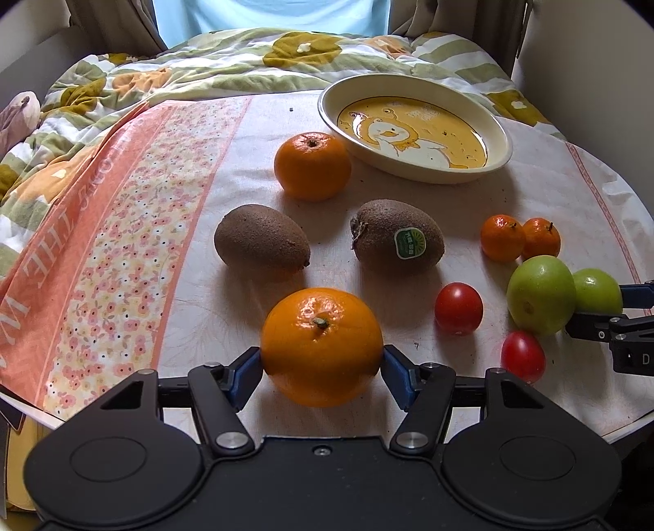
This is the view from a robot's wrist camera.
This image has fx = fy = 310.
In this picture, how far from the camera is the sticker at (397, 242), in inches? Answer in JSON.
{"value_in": 6.8}
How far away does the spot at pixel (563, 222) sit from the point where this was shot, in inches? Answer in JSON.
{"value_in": 9.3}
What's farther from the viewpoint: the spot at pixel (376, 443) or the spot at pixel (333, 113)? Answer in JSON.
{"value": "spot at pixel (333, 113)"}
